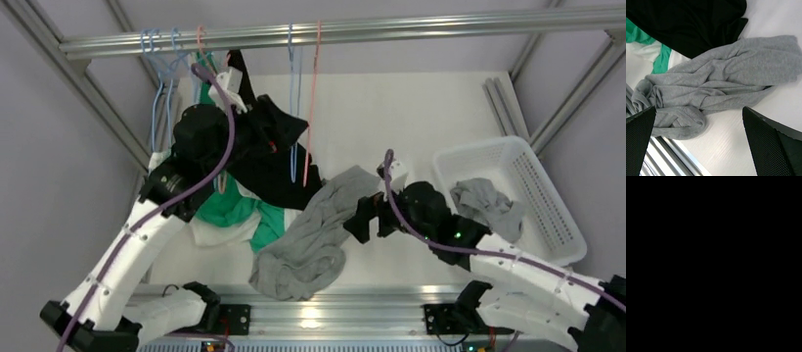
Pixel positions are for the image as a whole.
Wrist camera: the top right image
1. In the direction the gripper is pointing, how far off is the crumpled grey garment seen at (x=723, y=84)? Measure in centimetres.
11.9
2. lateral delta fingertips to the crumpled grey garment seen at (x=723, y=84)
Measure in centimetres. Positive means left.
-5.0
